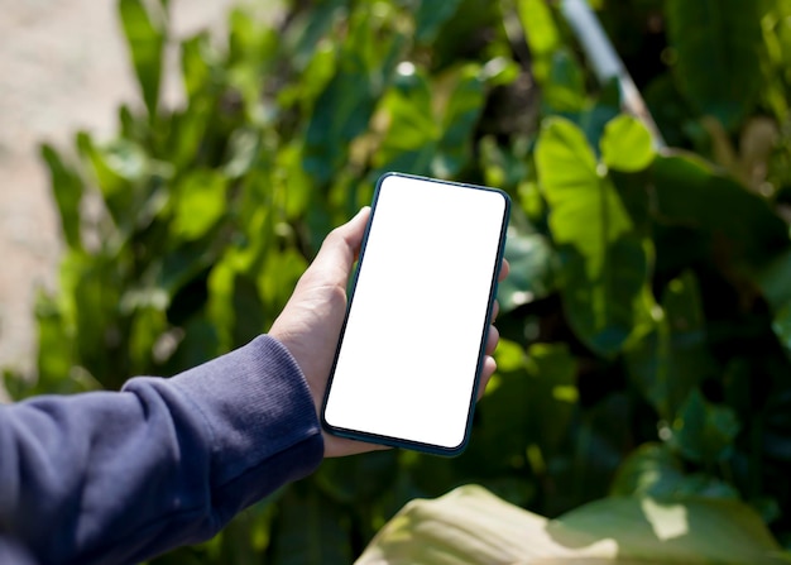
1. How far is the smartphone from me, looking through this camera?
86.3 cm
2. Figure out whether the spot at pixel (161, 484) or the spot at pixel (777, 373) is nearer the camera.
The spot at pixel (161, 484)
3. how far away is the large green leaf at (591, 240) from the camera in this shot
109.8 cm
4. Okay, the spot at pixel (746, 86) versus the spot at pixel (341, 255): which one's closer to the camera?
The spot at pixel (341, 255)
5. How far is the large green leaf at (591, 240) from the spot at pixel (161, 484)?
47.7 cm
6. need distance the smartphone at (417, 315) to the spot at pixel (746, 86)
44.6 cm
